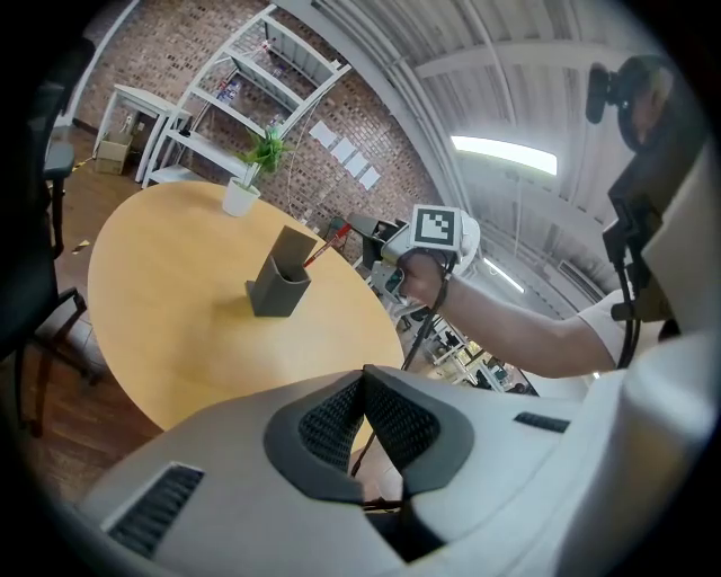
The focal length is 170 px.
The distance between the lens and the spot at 221,380 is 0.16 m.
The spot at 512,238 lies at roughly 2.45 m from the camera.
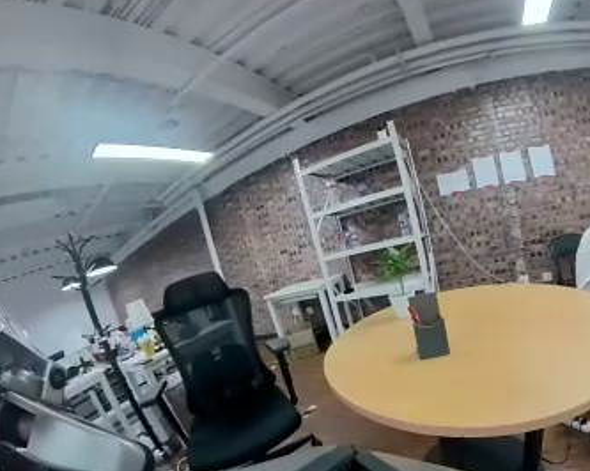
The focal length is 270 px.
The distance between the lens and the spot at 525,393 is 0.30 m.
The spot at 493,245 lies at roughly 2.11 m from the camera.
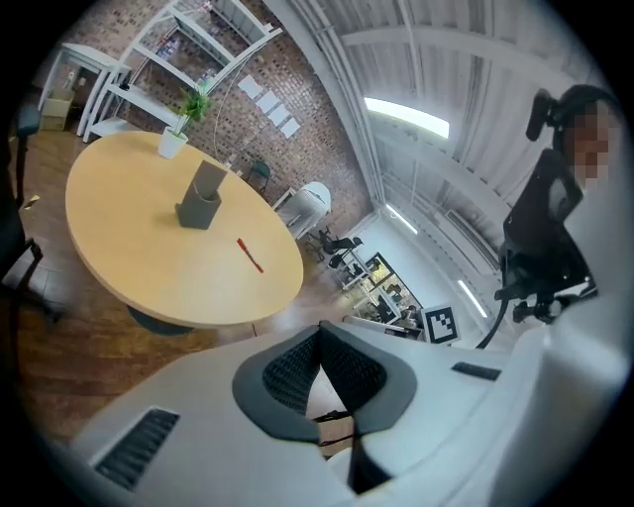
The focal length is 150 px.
The distance between the lens and the spot at 318,166 is 2.80 m.
The spot at 385,245 lies at roughly 4.73 m from the camera.
